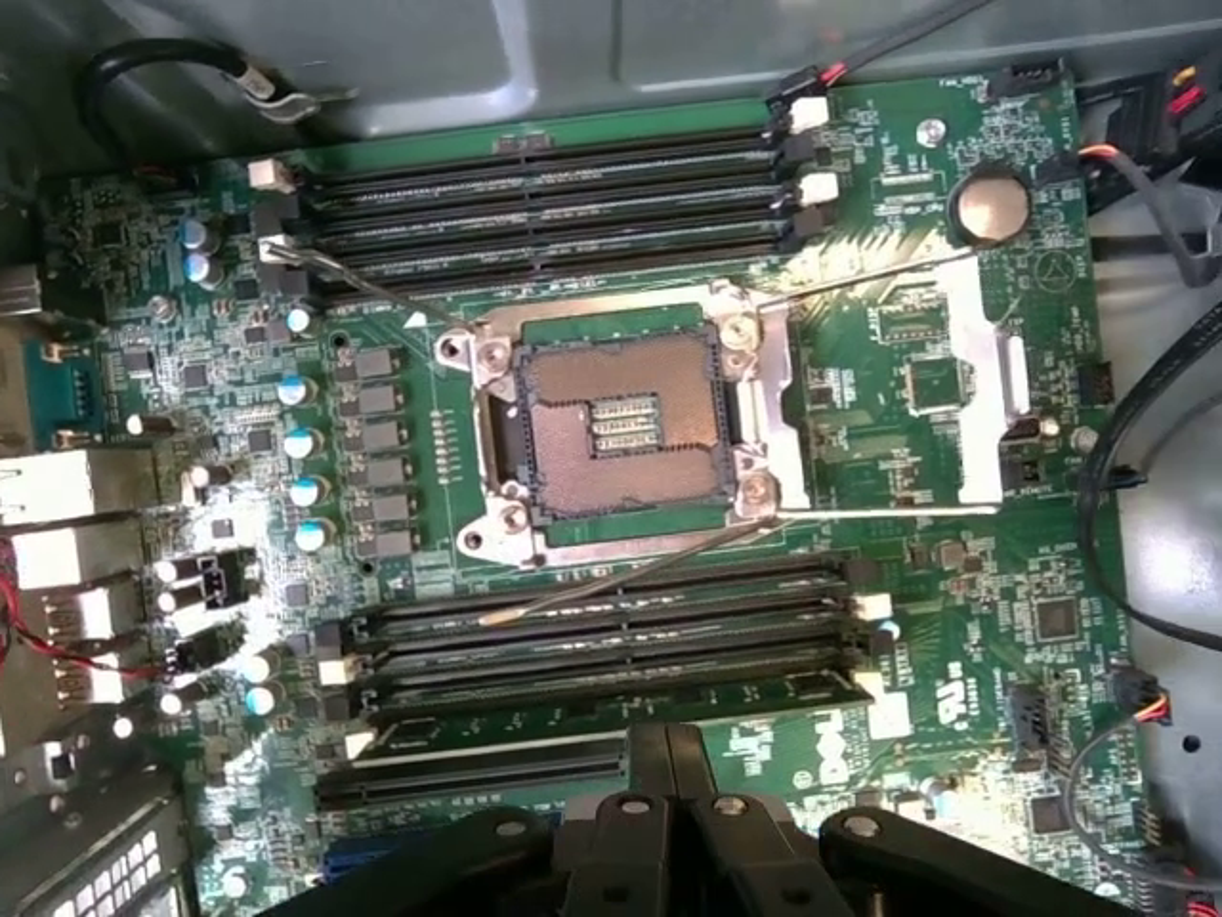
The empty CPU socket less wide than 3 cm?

No.

